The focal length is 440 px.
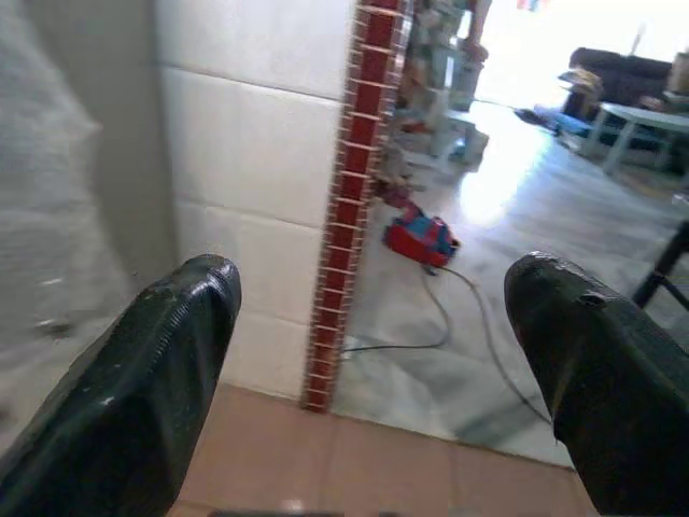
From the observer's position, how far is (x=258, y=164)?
73.3 centimetres

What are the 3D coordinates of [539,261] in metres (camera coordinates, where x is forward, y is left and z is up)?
(0.094, -0.041, -0.001)

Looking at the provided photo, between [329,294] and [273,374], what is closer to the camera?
[329,294]

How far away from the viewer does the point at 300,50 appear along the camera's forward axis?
635 mm

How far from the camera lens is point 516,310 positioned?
9.6cm

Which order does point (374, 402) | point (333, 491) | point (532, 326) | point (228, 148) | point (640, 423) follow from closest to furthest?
1. point (640, 423)
2. point (532, 326)
3. point (228, 148)
4. point (333, 491)
5. point (374, 402)

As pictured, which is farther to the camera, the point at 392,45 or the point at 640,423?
the point at 392,45

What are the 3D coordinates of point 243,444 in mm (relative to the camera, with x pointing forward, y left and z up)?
(909, 216, -388)

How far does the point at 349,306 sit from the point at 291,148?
0.32 m

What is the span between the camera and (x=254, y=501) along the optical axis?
32.57 inches

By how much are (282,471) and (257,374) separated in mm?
209

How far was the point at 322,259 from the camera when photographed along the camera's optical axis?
803 millimetres

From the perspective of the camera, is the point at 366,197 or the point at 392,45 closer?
the point at 392,45

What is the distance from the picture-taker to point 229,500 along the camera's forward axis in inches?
32.44

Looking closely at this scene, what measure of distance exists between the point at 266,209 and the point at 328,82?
0.796 ft

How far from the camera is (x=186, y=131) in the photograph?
0.72m

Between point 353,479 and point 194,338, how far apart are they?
36.10 inches

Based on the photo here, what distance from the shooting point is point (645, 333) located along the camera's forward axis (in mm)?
66

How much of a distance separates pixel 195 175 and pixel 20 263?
459 millimetres

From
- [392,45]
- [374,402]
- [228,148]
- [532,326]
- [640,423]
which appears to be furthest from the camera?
[374,402]

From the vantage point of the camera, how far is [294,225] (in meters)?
0.78

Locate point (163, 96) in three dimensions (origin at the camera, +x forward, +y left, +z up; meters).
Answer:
(0.696, 0.293, 0.253)

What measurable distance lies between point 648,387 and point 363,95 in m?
0.64
